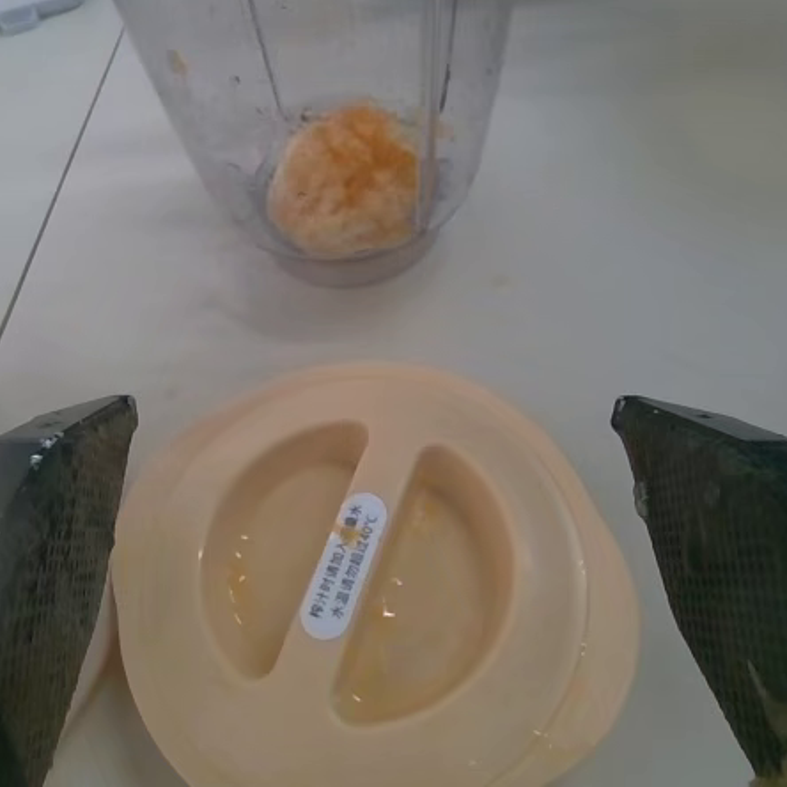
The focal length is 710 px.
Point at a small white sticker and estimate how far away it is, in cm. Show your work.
Pixel: (346, 568)
Edge pixels: (317, 637), (371, 492)
Size in the image = √((371 − 317)² + (637 − 492)²) = 155 px
True size ≈ 3.8 cm
Distance = focal length × true size / size in the image = 710 × 3.8 / 155 = 17.4 cm
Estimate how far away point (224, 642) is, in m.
0.170
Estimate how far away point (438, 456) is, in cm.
19.2
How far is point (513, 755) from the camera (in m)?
0.144
